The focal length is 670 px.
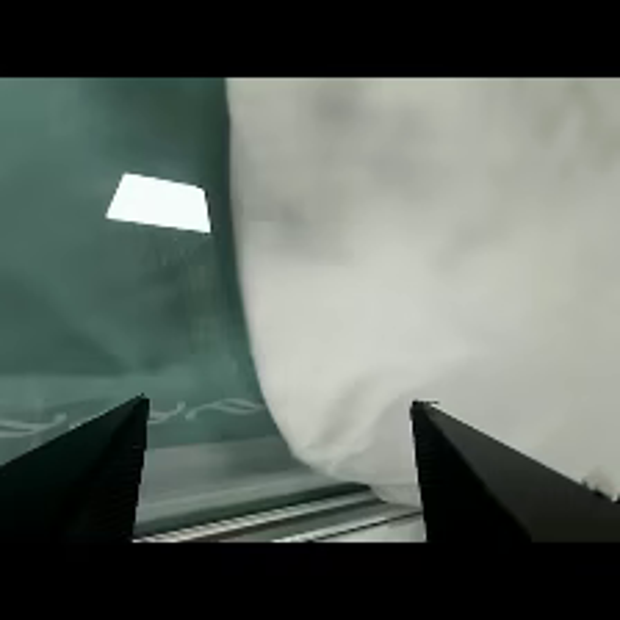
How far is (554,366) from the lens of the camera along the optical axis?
34.9 cm

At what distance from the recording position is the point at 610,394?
1.387ft

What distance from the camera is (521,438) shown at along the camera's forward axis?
414 millimetres

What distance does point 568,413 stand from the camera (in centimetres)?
41.7

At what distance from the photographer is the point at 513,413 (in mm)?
374
